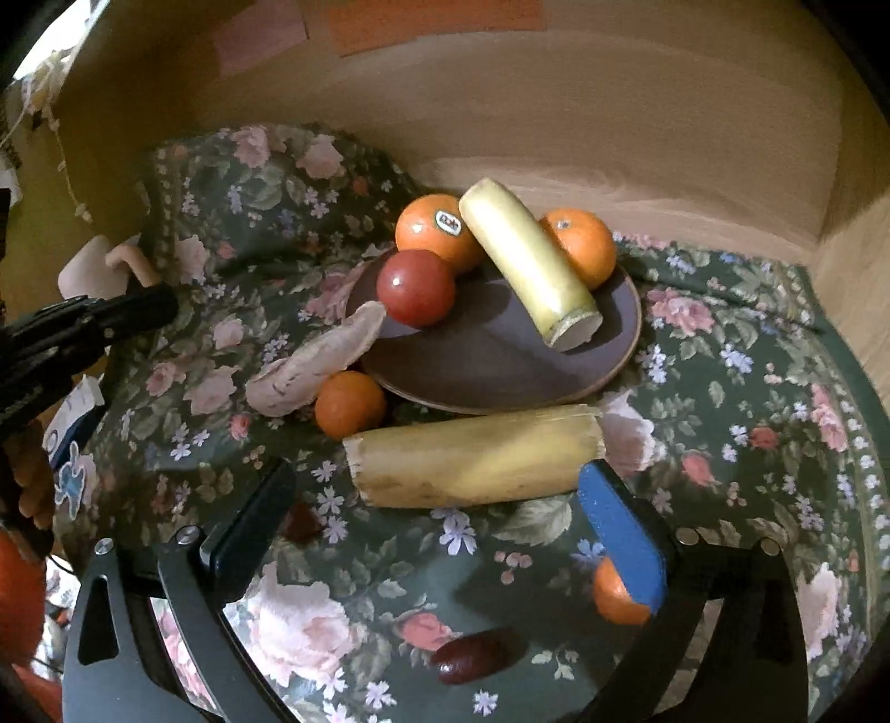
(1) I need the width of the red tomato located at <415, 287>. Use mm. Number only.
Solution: 48
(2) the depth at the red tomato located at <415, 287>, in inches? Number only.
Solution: 8
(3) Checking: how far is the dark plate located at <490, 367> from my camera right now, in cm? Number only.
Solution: 19
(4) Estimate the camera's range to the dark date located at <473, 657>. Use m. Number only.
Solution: 0.09
